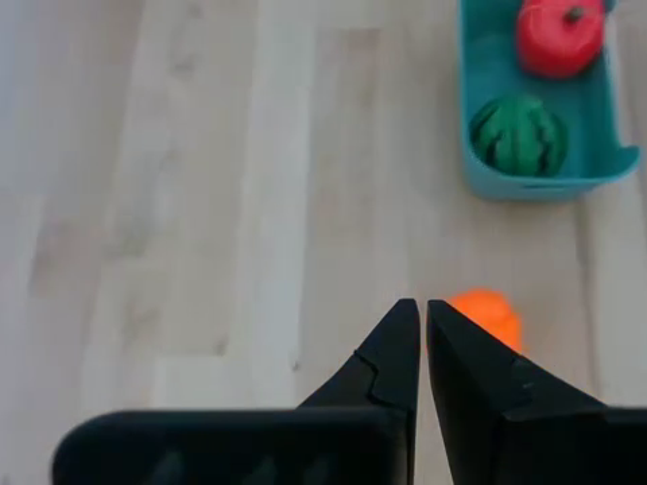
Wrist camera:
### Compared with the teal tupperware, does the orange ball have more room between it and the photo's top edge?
yes

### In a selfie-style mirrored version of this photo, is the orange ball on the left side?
yes

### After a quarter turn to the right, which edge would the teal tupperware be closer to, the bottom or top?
bottom

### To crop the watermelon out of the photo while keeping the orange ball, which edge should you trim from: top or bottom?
top

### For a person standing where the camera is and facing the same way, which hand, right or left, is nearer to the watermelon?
right

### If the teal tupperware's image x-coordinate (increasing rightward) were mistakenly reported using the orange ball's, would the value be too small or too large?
too small

